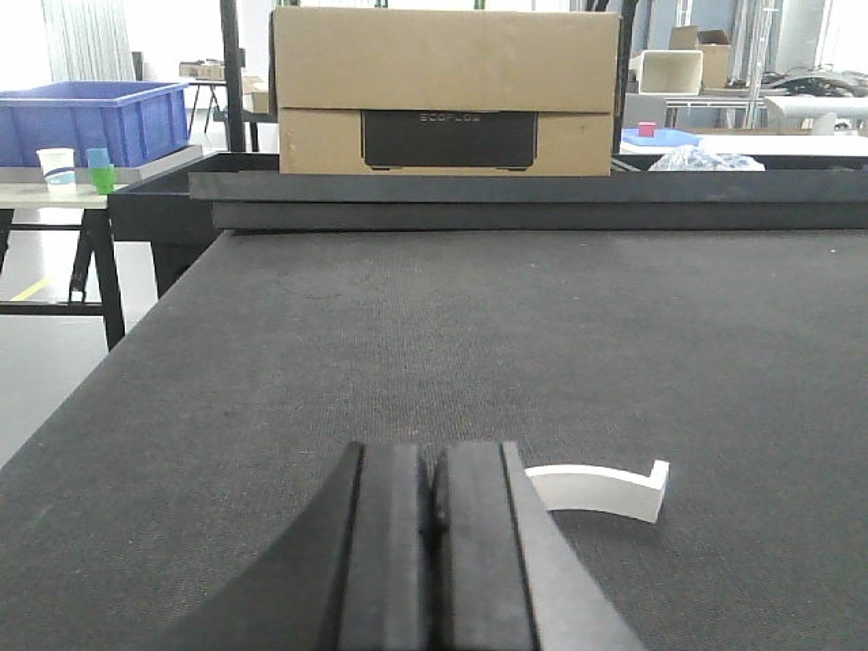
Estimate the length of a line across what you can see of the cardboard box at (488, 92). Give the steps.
Physical size: about 46.0 cm
Opposite edges: (275, 90), (614, 94)
Apparent size = sqrt((614 - 275)^2 + (94 - 90)^2) = 339 px
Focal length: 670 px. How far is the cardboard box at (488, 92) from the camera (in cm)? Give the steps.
Depth = focal length * physical size / apparent size = 670 * 46.0 / 339 = 90.9 cm
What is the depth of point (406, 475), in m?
0.096
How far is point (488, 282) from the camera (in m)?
0.729
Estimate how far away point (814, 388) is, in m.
0.502
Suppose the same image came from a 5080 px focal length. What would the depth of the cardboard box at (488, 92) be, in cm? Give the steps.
Depth = focal length * physical size / apparent size = 5080 * 46.0 / 339 = 689.3 cm
